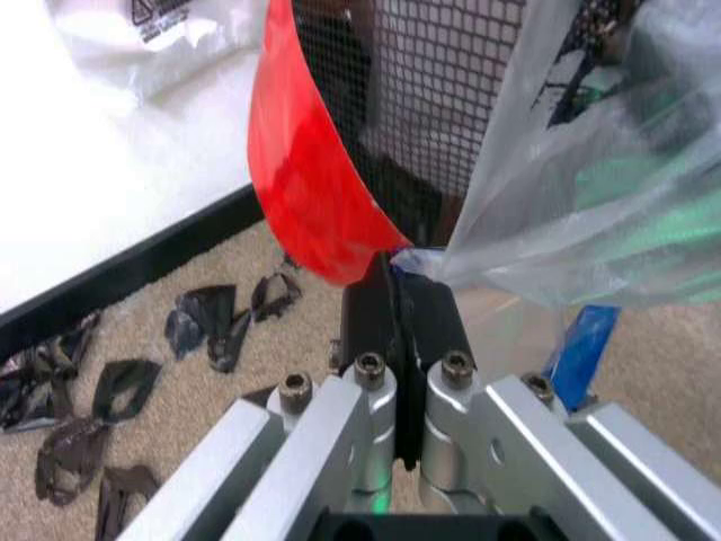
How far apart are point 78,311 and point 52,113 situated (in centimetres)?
18.6

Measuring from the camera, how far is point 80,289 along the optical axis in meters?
0.421

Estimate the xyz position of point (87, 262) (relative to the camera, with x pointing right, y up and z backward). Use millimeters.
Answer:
(-313, 10, -414)

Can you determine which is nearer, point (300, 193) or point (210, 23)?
point (300, 193)

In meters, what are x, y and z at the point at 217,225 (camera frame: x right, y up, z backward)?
(-0.193, 0.049, -0.496)

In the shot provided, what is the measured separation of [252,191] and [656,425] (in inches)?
20.93

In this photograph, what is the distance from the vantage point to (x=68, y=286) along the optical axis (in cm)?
41.2

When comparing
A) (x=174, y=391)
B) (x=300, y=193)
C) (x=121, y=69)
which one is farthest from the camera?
(x=174, y=391)

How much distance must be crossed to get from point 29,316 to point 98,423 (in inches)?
4.88

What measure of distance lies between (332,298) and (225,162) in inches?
7.38

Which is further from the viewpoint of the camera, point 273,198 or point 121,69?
point 121,69

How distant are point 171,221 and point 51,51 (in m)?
0.178

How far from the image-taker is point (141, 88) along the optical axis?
1.127ft

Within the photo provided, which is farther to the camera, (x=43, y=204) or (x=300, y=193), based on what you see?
(x=43, y=204)

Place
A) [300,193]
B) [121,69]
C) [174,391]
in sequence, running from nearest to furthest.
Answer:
[300,193] → [121,69] → [174,391]

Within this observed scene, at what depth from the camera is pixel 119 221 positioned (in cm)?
41.4

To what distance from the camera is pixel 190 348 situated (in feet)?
1.413

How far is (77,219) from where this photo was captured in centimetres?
38.4

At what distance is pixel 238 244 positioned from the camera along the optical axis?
0.514m

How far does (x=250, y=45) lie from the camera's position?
1.278ft

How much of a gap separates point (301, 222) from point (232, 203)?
11.87 inches

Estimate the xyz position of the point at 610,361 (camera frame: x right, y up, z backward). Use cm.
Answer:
(30.7, -8.0, -44.4)

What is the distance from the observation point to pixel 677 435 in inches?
15.58
